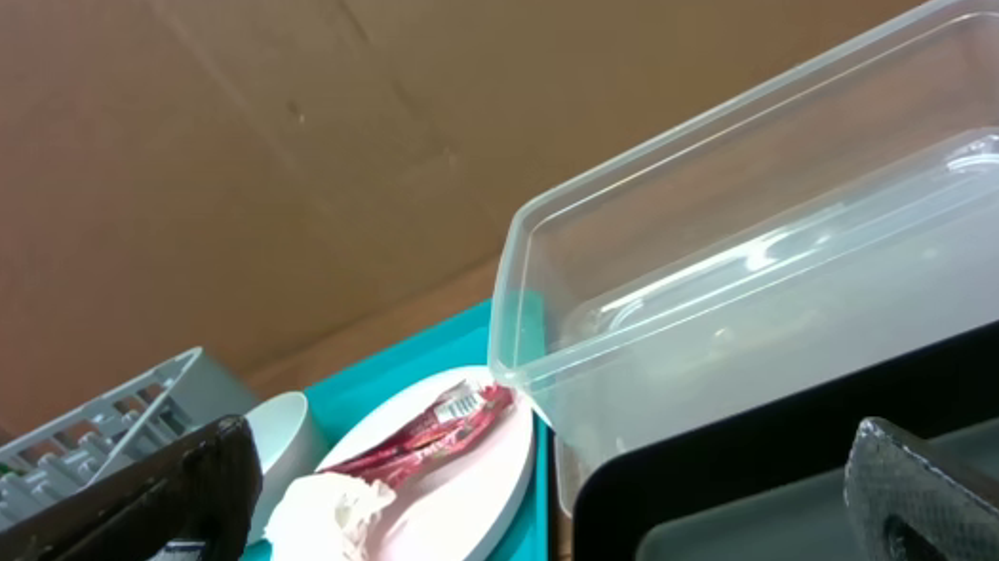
Operator: Need depth of the black tray near (765, 527) from the camera. Answer in m. Tell me briefly.
Robot: Its depth is about 0.256 m.
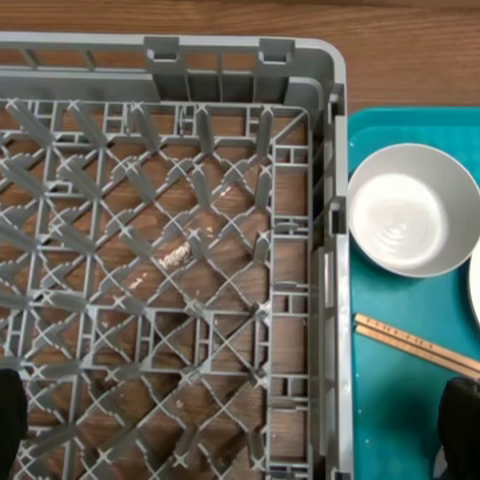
Operator: Need depth of the dish rack near (74, 267) from the camera. Answer in m. Tell me briefly.
Robot: Its depth is about 0.396 m.
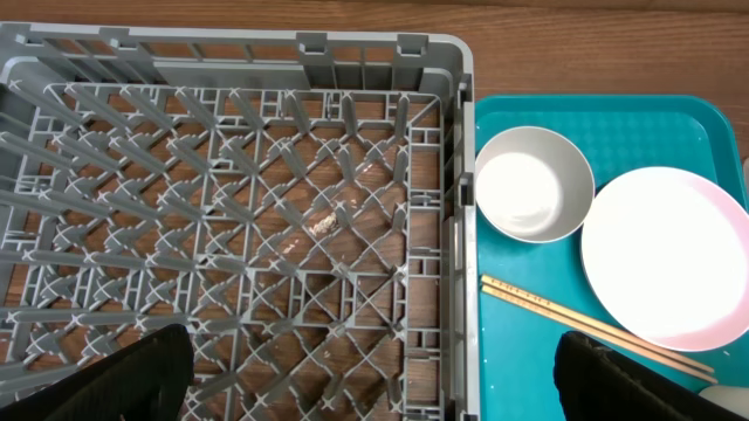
Operator: Need depth of the dish rack near (235, 47) from the camera. Answer in m. Tell me briefly.
Robot: Its depth is about 0.392 m.
